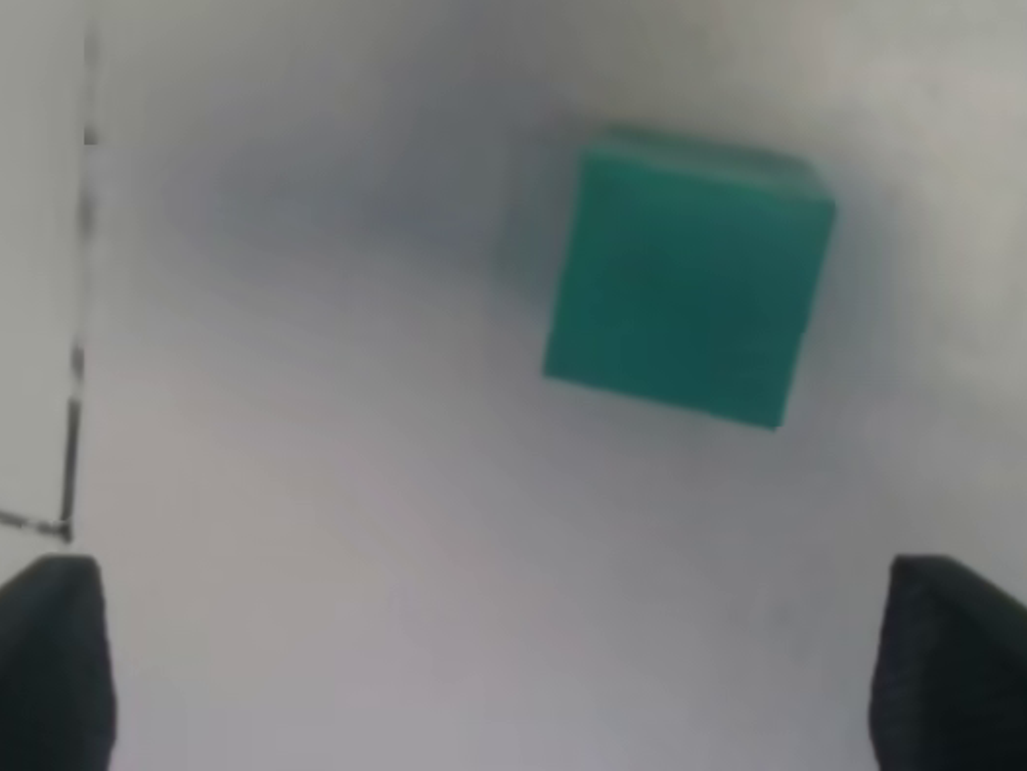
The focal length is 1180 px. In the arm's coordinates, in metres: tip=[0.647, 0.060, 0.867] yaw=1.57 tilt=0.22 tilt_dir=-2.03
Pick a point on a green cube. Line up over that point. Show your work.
Green cube: at (689, 278)
Going straight down, the gripper lands at: (581, 346)
Gap right in the picture ≈ 0.017 m
Gap up in the picture ≈ 0.012 m
Picture right, in the arm's axes = (cos(yaw), sin(yaw)) = (cos(1.57), sin(1.57)) = (0.001, 1.000)
Picture up, in the arm's axes = (-sin(yaw), cos(yaw)) = (-1.000, 0.001)
Move = gap right × picture right + gap up × picture up = 0.017 × (0.001, 1.000) + 0.012 × (-1.000, 0.001) = (-0.012, 0.017) m
New position = tip + move = (0.647, 0.060) + (-0.012, 0.017) = (0.635, 0.077) m
Distance to move = √((-0.012)² + 0.017²) = 0.021 m
Already lined up (within 0.02 m)? 0.021 ≥ 0.02, so no
